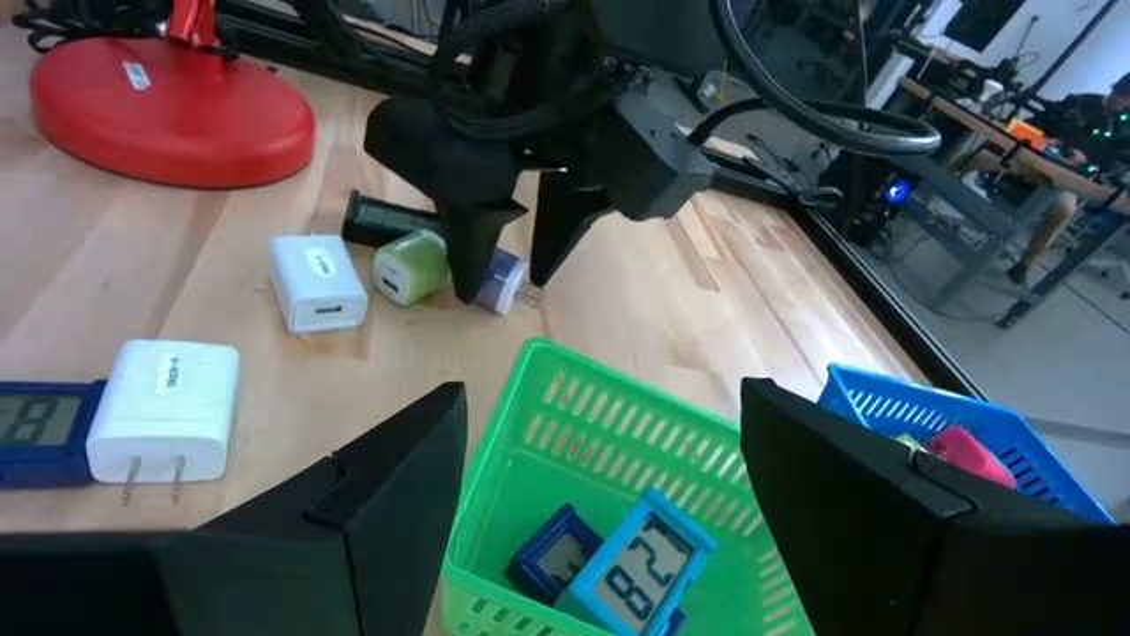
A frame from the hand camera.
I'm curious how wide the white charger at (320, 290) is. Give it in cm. 3.8 centimeters
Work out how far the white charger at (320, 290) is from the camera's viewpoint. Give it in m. 0.269 meters
